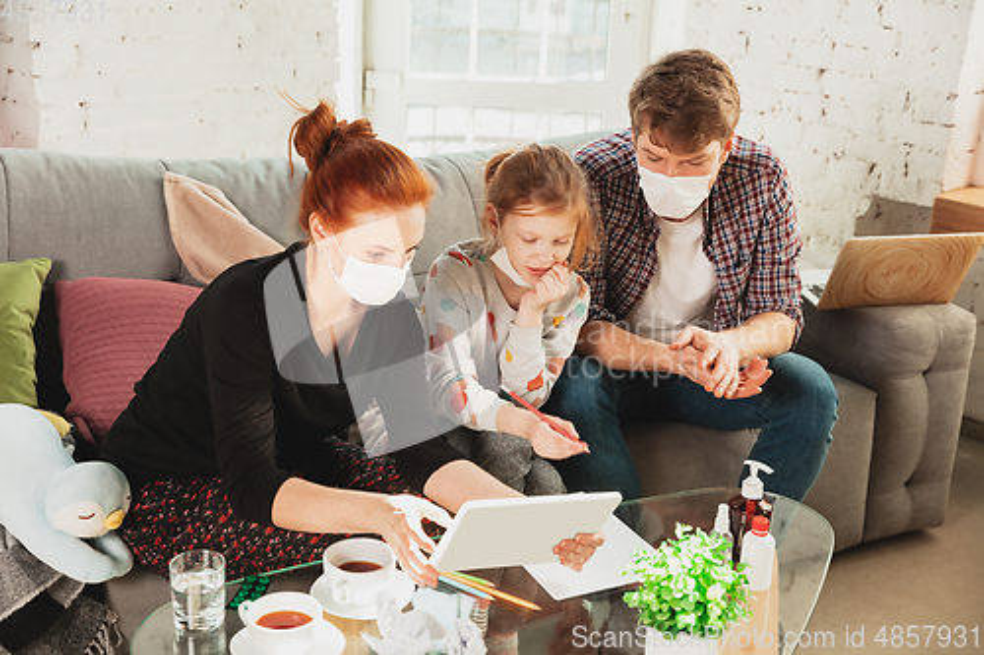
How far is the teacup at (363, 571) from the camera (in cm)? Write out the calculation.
Edge pixels: (322, 565), (395, 565)
Physical size parallel to the image plane ≈ 8.9 cm
Apparent size = 395 - 322 = 73 px
Focal length ≈ 860 px
Distance = focal length × physical size / apparent size = 860 × 8.9 / 73 = 104.8 cm
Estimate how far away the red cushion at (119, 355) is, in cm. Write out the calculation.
Edge pixels: (96, 277), (96, 444)
Physical size parallel to the image plane ≈ 30.4 cm
Apparent size = 444 - 277 = 167 px
Distance = focal length × physical size / apparent size = 860 × 30.4 / 167 = 156.6 cm
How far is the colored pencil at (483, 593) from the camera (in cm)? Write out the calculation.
Edge pixels: (439, 574), (541, 609)
Physical size parallel to the image plane ≈ 13.6 cm
Apparent size = √((541 - 439)² + (609 - 574)²) = 108 px
Distance = focal length × physical size / apparent size = 860 × 13.6 / 108 = 108.3 cm
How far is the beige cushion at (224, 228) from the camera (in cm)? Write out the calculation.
Edge pixels: (166, 171), (262, 256)
Physical size parallel to the image plane ≈ 25.7 cm
Apparent size = √((262 - 166)² + (256 - 171)²) = 128 px
Distance = focal length × physical size / apparent size = 860 × 25.7 / 128 = 172.7 cm
